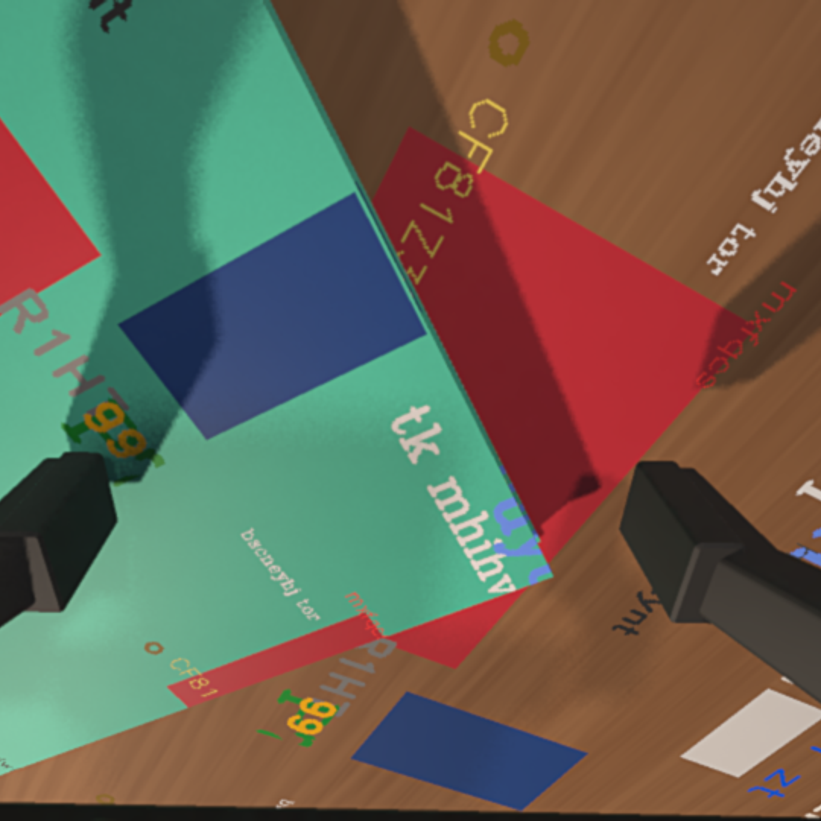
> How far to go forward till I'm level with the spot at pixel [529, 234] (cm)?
1.5 cm
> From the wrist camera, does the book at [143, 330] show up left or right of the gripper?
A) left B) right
A
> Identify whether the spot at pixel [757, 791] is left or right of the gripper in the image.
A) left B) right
B
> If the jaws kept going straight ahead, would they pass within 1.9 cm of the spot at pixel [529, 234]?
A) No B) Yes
A
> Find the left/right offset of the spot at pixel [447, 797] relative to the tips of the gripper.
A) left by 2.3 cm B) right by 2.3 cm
B
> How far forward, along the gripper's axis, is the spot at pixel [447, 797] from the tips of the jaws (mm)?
17 mm
